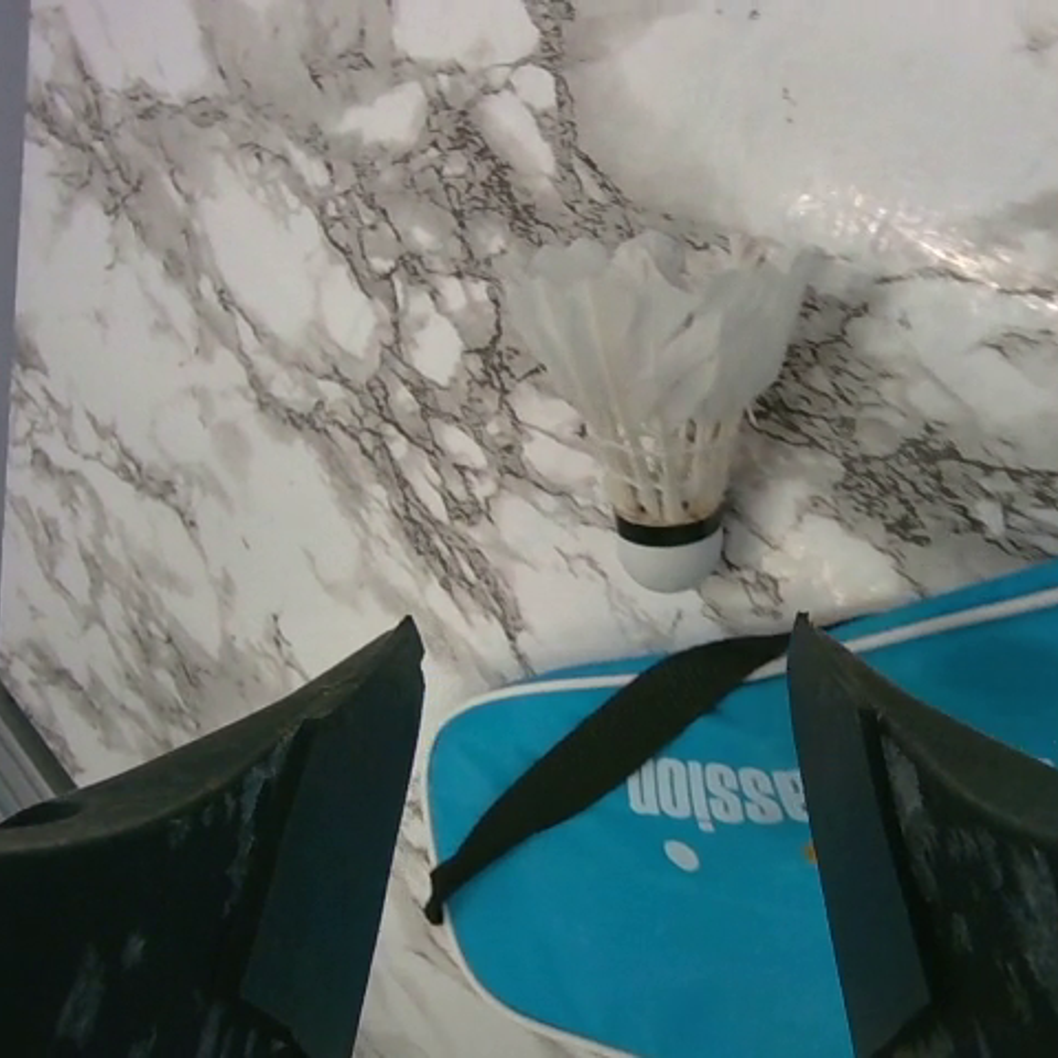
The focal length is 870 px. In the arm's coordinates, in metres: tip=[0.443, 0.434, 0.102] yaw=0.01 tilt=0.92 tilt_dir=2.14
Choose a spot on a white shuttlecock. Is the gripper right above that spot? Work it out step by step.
White shuttlecock: at (660, 406)
Spot straight below the gripper: (799, 577)
Error right in the picture ≈ -0.012 m
Error up in the picture ≈ 0.042 m
Picture right, in the arm's axes = (cos(yaw), sin(yaw)) = (cos(0.01), sin(0.01)) = (1.000, 0.010)
Picture up, in the arm's axes = (-sin(yaw), cos(yaw)) = (-0.010, 1.000)
Move = error right · picture right + error up · picture up = -0.012 · (1.000, 0.010) + 0.042 · (-0.010, 1.000) = (-0.012, 0.042) m
New position = tip + move = (0.443, 0.434) + (-0.012, 0.042) = (0.431, 0.476) m
Distance to move = √((-0.012)² + 0.042²) = 0.044 m
Lined up (within 0.02 m)? 0.044 ≥ 0.02, so no
